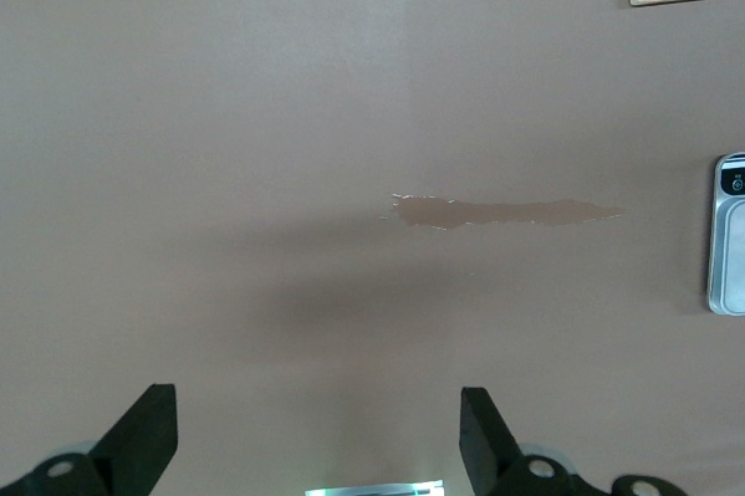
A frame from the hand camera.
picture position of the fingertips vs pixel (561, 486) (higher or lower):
higher
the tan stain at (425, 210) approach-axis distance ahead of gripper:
42.6 cm
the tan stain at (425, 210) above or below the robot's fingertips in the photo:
above
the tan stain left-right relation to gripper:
right
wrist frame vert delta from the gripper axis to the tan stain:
up 3.1 cm
